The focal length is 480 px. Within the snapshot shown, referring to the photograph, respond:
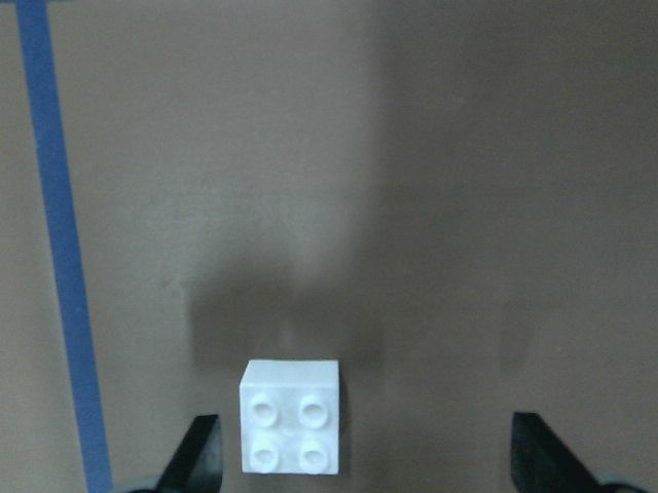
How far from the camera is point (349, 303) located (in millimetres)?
168

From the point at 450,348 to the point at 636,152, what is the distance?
0.09 meters

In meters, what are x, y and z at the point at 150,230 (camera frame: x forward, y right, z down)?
(0.163, -0.062, -0.006)

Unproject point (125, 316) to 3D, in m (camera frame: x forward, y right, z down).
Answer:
(0.169, -0.073, 0.024)

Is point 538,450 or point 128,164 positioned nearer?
point 538,450

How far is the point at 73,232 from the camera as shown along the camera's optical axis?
0.16 metres

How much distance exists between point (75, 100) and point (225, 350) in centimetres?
9.8

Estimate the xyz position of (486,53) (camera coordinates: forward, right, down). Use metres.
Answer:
(0.153, 0.050, -0.062)

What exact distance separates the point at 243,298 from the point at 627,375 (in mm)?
142

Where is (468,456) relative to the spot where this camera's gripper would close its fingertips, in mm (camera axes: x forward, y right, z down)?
(18, 39, 21)

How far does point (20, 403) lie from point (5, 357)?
0.059 feet

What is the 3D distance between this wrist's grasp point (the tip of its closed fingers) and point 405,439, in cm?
2.7

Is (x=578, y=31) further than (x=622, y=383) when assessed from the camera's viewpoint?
No

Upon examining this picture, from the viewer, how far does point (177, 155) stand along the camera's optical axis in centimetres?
15.9

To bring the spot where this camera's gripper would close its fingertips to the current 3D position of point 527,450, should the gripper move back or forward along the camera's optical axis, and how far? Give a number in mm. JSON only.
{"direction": "back", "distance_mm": 27}

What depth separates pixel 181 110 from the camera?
0.16m

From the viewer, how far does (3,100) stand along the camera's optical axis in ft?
0.51

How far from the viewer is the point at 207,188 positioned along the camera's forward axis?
16.1cm

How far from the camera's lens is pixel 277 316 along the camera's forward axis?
0.17 metres

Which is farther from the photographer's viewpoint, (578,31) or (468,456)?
(468,456)

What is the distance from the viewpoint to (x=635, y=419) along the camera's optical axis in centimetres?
17.6

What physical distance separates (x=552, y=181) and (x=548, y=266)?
2.9cm

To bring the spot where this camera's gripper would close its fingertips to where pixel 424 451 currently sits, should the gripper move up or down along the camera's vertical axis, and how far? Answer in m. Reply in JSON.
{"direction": "down", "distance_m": 0.019}

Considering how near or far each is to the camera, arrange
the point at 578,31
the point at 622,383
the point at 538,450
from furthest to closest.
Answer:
the point at 622,383 → the point at 578,31 → the point at 538,450

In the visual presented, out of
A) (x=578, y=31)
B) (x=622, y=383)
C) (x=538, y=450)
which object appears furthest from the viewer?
(x=622, y=383)

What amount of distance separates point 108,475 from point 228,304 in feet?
0.27

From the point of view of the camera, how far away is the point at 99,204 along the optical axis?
6.37 inches
